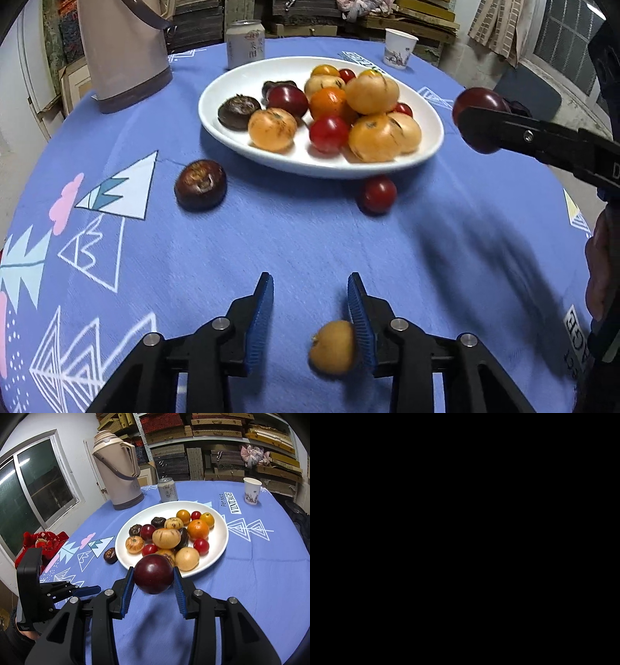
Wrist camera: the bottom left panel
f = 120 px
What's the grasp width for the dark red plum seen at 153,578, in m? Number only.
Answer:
0.038
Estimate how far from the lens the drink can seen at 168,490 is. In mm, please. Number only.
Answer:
388
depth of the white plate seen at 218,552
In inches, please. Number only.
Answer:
7.1
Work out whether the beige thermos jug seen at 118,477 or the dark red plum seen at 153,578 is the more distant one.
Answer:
beige thermos jug
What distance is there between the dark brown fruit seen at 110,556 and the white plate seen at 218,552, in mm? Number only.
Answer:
230
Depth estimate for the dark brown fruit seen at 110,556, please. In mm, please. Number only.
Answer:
269
